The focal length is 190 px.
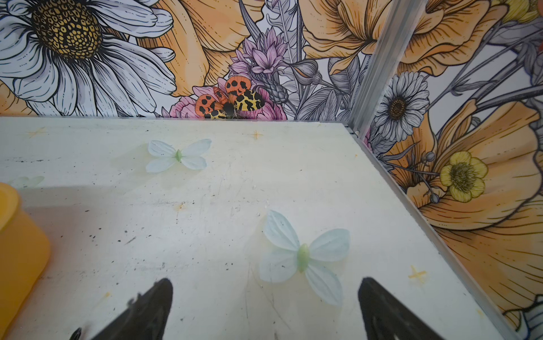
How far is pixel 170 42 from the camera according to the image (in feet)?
1.125

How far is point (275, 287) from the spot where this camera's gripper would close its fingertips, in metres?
0.104

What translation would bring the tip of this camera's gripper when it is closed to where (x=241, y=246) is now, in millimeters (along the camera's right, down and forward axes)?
(-28, 21, 117)

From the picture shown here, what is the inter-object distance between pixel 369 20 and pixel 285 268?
42.8 cm

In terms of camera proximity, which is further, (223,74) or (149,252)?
(223,74)

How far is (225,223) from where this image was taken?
230mm

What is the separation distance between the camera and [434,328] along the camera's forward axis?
6.75 inches

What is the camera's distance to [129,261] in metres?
0.189

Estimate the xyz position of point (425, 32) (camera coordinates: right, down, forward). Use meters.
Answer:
(0.266, -0.228, 0.318)

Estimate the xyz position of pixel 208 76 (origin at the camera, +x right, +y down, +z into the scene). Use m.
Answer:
(-0.120, -0.191, 0.386)

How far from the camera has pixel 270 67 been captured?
15.23 inches

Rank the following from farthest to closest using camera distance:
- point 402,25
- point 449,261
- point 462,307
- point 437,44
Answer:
point 402,25, point 437,44, point 449,261, point 462,307

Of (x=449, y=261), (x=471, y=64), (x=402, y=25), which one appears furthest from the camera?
(x=402, y=25)

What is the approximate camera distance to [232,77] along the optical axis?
392mm

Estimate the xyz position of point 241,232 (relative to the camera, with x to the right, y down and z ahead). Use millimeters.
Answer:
(-30, 61, 223)

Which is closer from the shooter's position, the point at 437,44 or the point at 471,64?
the point at 471,64

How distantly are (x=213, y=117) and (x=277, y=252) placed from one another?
1.113ft

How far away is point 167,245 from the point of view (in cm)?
20.5

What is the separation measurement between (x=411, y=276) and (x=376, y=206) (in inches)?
3.41

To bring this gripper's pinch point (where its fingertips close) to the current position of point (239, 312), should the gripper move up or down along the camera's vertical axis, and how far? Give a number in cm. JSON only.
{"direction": "down", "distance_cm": 6.1}

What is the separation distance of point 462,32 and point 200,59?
415 mm

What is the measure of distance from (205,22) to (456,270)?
0.486 m

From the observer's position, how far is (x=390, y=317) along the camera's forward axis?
70mm

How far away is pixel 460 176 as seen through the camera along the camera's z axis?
0.270m

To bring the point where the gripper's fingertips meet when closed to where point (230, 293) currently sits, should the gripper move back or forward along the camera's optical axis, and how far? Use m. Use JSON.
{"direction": "forward", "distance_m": 0.084}

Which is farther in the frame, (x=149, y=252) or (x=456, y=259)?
(x=456, y=259)

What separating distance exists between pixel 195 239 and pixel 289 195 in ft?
0.428
